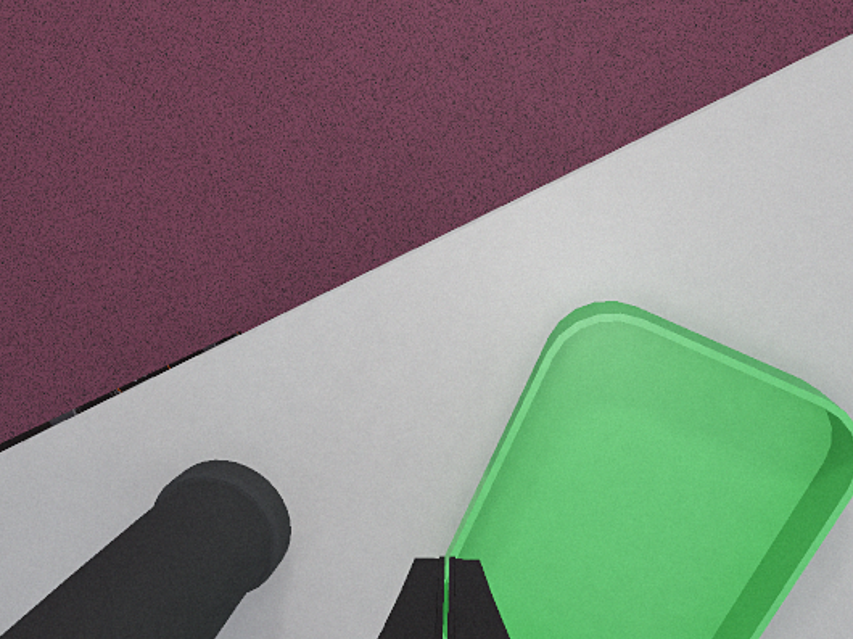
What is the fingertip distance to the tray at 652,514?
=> 29.8cm
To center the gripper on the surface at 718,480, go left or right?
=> right
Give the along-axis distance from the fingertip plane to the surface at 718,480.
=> 23.4cm
